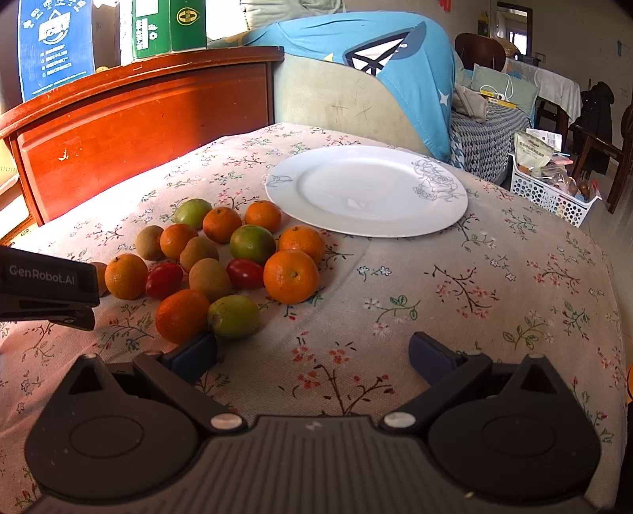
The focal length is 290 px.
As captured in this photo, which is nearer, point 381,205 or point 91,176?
point 381,205

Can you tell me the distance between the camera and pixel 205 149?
41.6cm

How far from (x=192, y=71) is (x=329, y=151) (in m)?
0.253

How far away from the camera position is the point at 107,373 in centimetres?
6.5

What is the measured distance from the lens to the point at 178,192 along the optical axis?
312 mm

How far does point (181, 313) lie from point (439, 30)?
435 mm

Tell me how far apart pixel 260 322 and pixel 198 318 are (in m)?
0.038

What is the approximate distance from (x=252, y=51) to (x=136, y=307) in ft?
1.448

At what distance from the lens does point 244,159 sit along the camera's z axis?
1.237ft

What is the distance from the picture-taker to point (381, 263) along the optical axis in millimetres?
207

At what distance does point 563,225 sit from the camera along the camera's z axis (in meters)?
0.250

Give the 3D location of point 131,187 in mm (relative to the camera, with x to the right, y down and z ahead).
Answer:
(-239, -104, 330)

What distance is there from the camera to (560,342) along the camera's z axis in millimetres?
142

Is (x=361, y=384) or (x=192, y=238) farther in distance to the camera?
(x=192, y=238)

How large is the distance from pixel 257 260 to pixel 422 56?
33.9 cm

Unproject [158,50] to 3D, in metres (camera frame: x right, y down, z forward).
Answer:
(-0.210, -0.294, 0.280)

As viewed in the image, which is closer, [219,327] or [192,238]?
[219,327]

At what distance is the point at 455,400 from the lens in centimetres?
6.3

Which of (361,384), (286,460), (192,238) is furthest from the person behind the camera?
(192,238)

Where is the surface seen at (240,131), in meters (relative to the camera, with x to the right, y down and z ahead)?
(-0.127, -0.241, 0.477)

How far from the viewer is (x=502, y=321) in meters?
0.161

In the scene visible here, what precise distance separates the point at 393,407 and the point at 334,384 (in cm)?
3.1

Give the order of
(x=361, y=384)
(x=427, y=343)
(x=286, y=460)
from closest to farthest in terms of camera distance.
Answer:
(x=286, y=460) → (x=427, y=343) → (x=361, y=384)
